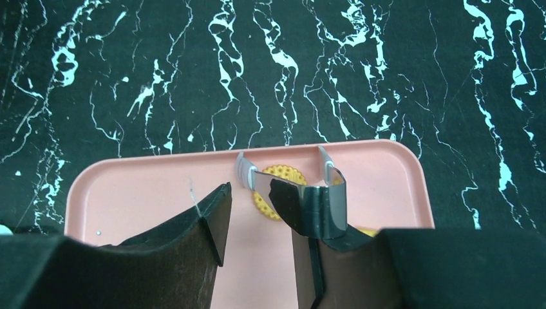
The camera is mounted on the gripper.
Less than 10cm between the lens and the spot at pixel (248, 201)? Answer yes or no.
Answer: no
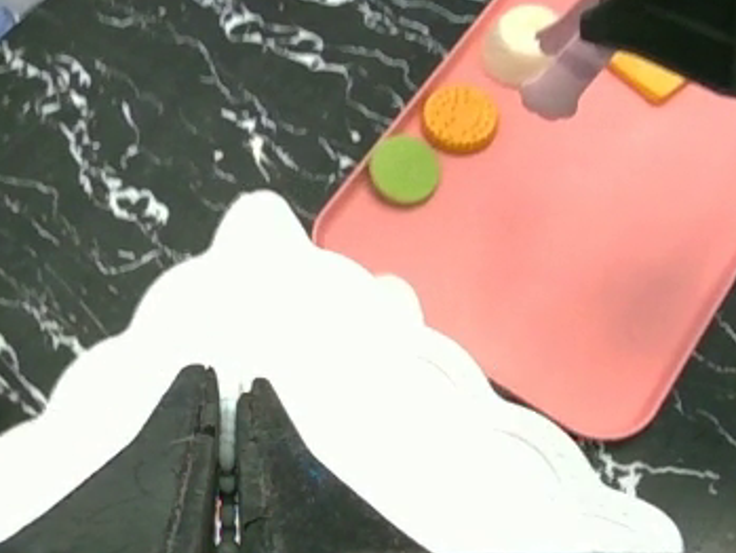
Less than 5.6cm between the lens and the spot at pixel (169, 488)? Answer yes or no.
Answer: no
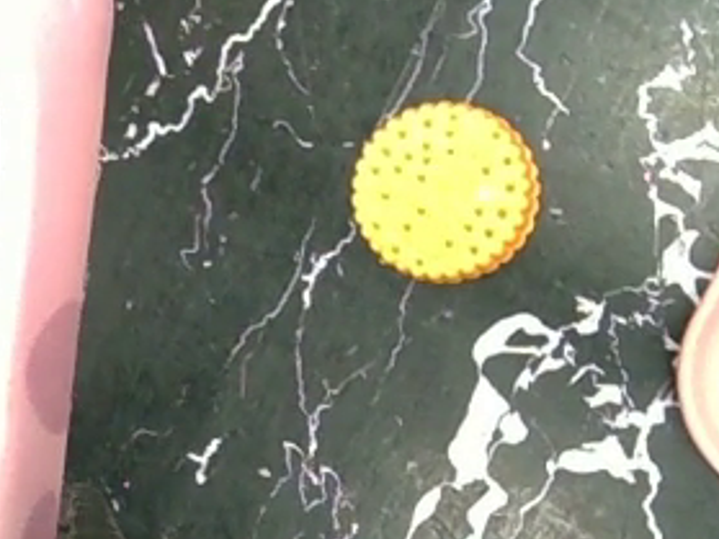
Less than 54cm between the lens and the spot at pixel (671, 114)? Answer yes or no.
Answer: yes
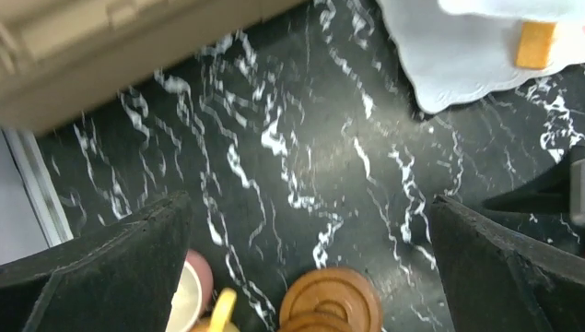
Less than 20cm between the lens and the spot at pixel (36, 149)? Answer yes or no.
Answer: no
